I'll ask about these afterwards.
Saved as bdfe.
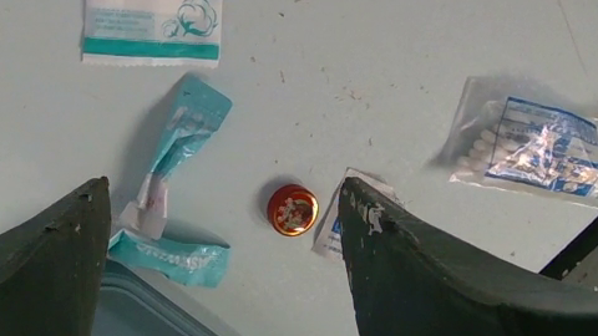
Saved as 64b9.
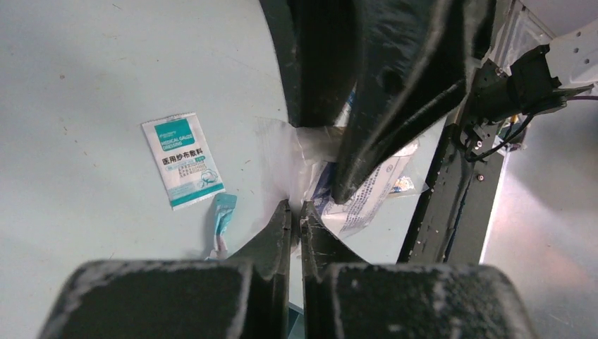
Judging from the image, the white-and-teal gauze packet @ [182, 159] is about 0.101 meters long.
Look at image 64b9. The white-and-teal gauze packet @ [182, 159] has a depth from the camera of 0.338 meters.
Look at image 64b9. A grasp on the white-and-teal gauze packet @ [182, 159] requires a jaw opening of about 0.058 meters.
